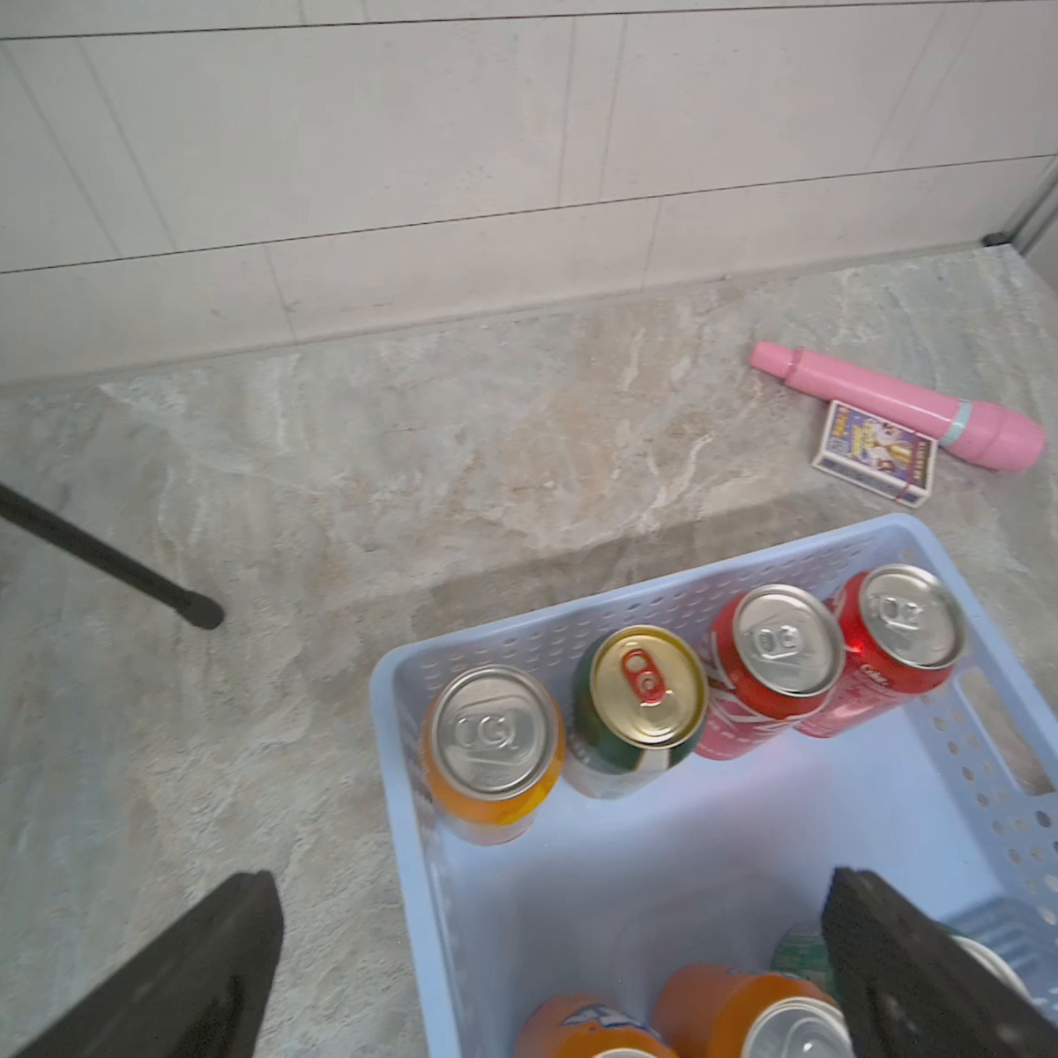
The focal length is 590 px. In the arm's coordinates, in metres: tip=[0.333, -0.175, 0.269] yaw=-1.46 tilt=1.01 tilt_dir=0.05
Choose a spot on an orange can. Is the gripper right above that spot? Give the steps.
Orange can: at (493, 746)
Going straight down, the gripper lands at: (507, 919)
Error right in the picture ≈ -0.011 m
Error up in the picture ≈ 0.056 m
Picture right, in the arm's axes = (cos(yaw), sin(yaw)) = (cos(-1.46), sin(-1.46)) = (0.111, -0.994)
Picture up, in the arm's axes = (-sin(yaw), cos(yaw)) = (0.994, 0.111)
Move = error right * picture right + error up * picture up = -0.011 * (0.111, -0.994) + 0.056 * (0.994, 0.111) = (0.054, 0.017) m
Goal = tip + move = (0.333, -0.175) + (0.054, 0.017) = (0.387, -0.158) m
Length of the move = sqrt(0.054^2 + 0.017^2) = 0.057 m
Lined up (within 0.02 m)? 0.057 >= 0.02, so no
